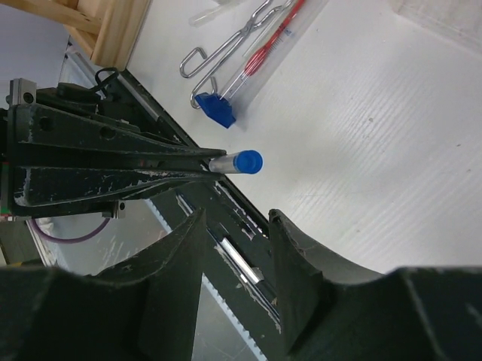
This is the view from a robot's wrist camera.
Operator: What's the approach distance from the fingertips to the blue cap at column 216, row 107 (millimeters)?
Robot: 189
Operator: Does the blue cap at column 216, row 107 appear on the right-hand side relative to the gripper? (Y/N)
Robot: N.
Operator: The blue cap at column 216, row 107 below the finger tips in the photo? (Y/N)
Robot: N.
